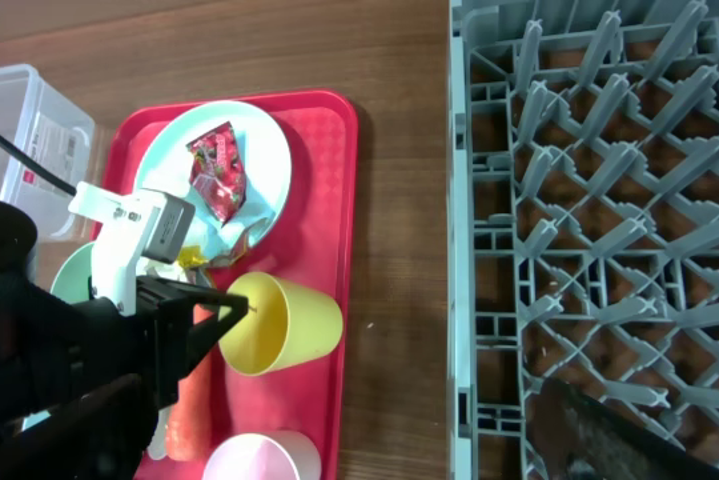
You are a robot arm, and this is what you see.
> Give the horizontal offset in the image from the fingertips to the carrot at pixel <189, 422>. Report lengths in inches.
Just about 5.2 in to the left.
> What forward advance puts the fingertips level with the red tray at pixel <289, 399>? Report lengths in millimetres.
220 mm more.
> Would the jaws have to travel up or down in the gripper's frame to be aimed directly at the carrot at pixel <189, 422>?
In the gripper's frame, pointing straight at the carrot at pixel <189, 422> requires the gripper to move down.
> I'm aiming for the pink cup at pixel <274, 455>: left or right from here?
Pretty sure it's left.
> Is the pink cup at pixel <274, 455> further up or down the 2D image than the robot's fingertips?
In the 2D image, the pink cup at pixel <274, 455> appears further down.
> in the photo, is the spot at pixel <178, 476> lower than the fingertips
Yes.
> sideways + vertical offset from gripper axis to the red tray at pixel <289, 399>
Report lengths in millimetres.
Shift 47 mm to the left and 220 mm down.
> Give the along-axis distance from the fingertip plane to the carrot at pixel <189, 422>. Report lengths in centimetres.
Close to 20.2 cm.
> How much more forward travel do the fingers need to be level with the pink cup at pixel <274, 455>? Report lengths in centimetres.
Roughly 14.5 cm ahead of the tips.
